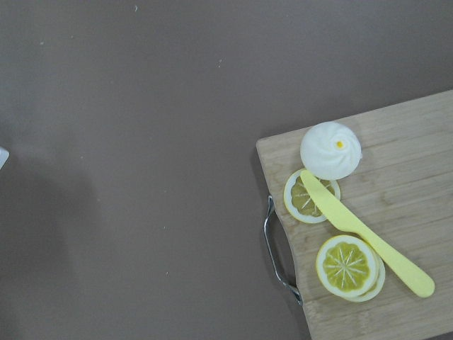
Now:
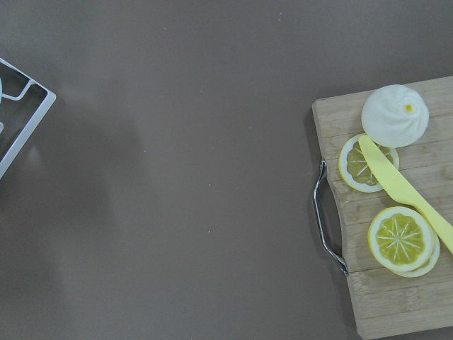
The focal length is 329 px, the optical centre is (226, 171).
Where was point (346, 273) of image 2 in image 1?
[300, 302]
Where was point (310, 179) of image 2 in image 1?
[260, 214]
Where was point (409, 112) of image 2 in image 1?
[340, 148]
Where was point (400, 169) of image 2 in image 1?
[341, 199]
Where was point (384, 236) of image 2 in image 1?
[331, 264]
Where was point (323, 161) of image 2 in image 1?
[269, 197]
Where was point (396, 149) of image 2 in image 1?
[336, 181]
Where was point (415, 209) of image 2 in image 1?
[358, 236]
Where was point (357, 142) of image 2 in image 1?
[298, 176]
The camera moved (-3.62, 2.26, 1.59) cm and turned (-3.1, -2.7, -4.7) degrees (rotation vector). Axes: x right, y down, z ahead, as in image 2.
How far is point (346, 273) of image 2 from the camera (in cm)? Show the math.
Match in image 1: (300, 302)
Lens distortion: small
With the camera's turn undone = (300, 302) rotated by (3.1, 2.7, 4.7) degrees = (305, 289)
Disparity in x = 305 - 346 = -41 px
Pixels from centre = 305 - 226 = 79 px
Depth = (focal length * move right - pixels from centre * move ahead) / disparity = (329 * (-3.62) - 79 * 1.59) / (-41) = (-1190.98 - 125.61) / (-41) = -1316.59 / (-41) = 32.1 cm
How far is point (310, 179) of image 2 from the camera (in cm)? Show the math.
Match in image 1: (260, 214)
Lens distortion: small
With the camera's turn undone = (260, 214) rotated by (3.1, 2.7, 4.7) degrees = (273, 199)
Disparity in x = 273 - 310 = -37 px
Pixels from centre = 273 - 226 = 47 px
Depth = (focal length * move right - pixels from centre * move ahead) / disparity = (329 * (-3.62) - 47 * 1.59) / (-37) = (-1190.98 - 74.73) / (-37) = -1265.71 / (-37) = 34.2 cm
